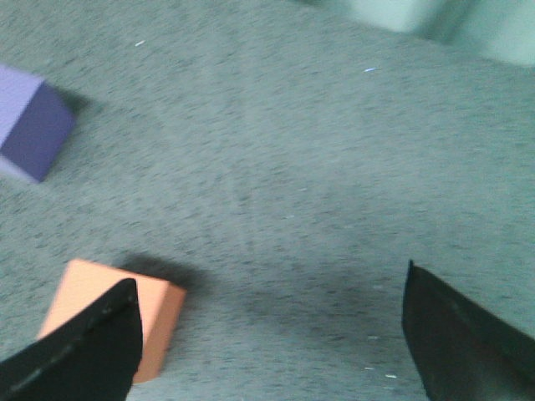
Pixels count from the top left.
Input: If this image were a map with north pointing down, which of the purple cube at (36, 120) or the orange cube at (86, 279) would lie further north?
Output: the orange cube
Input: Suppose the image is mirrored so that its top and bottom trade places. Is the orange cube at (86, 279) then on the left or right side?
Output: left
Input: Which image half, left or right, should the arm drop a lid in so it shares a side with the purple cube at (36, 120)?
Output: left
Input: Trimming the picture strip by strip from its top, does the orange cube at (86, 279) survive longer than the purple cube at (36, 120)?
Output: yes
